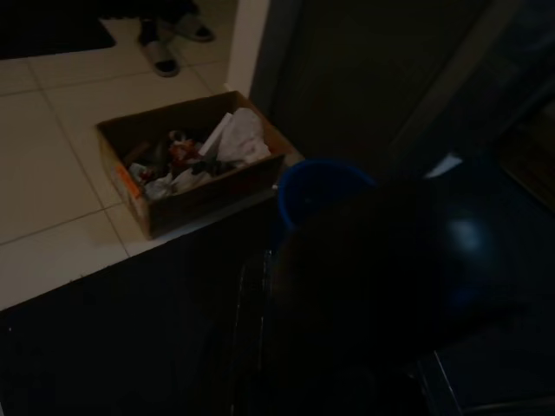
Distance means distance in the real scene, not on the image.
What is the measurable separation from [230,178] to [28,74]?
845 millimetres

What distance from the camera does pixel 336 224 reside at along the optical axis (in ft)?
0.36

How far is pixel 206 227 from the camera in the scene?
3.286 feet

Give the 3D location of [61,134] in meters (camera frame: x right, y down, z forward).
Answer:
(-0.671, -0.223, 1.072)

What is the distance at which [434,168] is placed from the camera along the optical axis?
139.2 centimetres

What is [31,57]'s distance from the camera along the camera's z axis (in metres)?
1.23

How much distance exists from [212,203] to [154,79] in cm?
66.3

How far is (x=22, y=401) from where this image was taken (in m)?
0.67

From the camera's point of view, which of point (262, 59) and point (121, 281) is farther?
point (262, 59)

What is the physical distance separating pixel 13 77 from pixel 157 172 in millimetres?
672

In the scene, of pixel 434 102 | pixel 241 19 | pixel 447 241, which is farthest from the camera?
pixel 241 19

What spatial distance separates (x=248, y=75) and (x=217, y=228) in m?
0.51

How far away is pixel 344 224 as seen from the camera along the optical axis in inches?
4.28

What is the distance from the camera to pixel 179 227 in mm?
978

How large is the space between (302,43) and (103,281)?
0.86 m

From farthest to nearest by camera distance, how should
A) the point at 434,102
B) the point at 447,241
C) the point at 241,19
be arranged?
1. the point at 241,19
2. the point at 434,102
3. the point at 447,241

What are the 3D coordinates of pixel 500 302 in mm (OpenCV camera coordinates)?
(57, 25, 93)

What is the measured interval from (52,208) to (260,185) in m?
0.57

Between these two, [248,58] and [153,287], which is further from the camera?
[248,58]

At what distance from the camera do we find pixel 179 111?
104.9 cm

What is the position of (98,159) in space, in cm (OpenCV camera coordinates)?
(-54.8, -14.6, 105.6)

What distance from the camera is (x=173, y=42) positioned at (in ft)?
5.01
